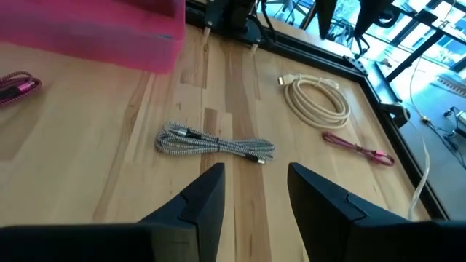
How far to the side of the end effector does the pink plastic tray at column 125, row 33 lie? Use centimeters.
left: 15.7 centimeters
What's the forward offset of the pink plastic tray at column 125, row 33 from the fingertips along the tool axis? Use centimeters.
around 23.4 centimeters
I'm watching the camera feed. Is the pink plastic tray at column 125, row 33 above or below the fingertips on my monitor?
above
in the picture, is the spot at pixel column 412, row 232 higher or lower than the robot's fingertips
lower
